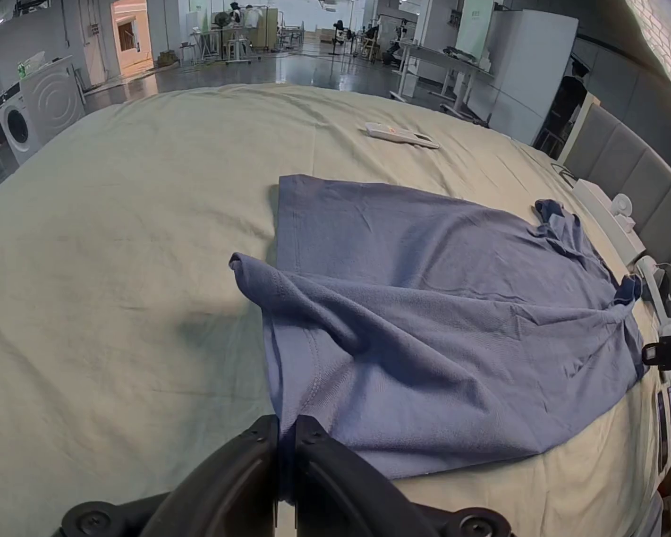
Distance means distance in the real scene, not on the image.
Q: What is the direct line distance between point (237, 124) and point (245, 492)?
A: 55.3 cm
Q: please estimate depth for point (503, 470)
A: 14.7 cm
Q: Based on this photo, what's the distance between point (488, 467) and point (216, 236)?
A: 31.8 cm
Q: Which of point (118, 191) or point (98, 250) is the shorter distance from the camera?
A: Point (98, 250)
